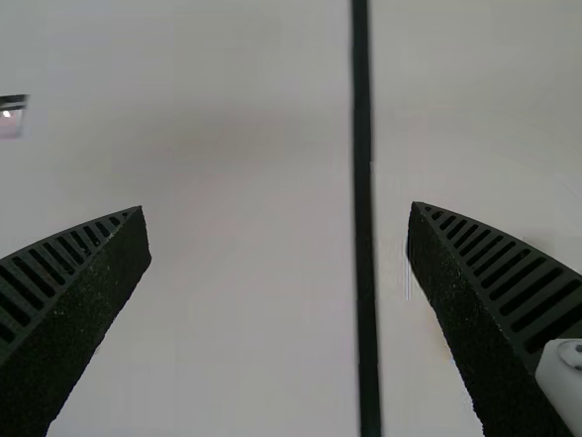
[request] Given 21 inches, is pixel x=486, y=72 nearer the camera than that?
[reply] Yes.
[request] Let me know the depth of pixel x=287, y=29. Report lengths in inches. Roughly is fine.
[reply] 16 inches.
[request] Given pixel x=223, y=147 and pixel x=392, y=378, return the one farther from the camera.
[reply] Pixel x=223, y=147.
[request] Estimate the camera's range to pixel x=22, y=314. Report lengths in inches. Roughly is fine.
[reply] 3 inches.
